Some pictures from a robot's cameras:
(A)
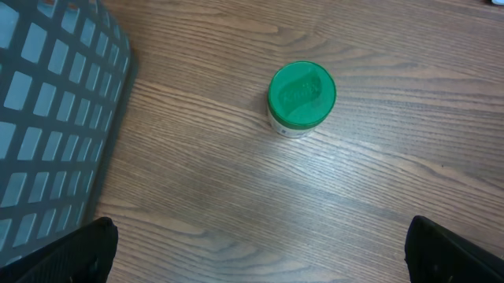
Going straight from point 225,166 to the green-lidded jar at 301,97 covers 14 centimeters.
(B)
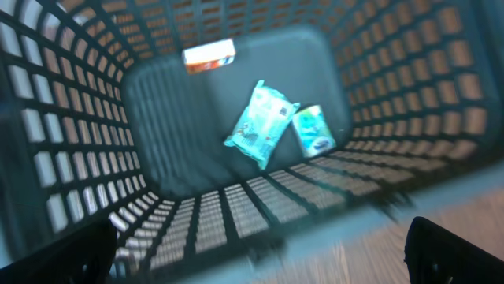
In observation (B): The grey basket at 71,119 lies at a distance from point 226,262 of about 20 centimeters.
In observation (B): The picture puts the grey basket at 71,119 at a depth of 25 centimeters.
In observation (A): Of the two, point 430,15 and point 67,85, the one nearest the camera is point 67,85.
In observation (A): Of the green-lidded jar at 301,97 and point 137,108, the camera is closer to the green-lidded jar at 301,97.
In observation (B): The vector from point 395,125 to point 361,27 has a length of 15 centimeters.
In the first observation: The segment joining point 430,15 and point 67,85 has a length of 43 centimeters.
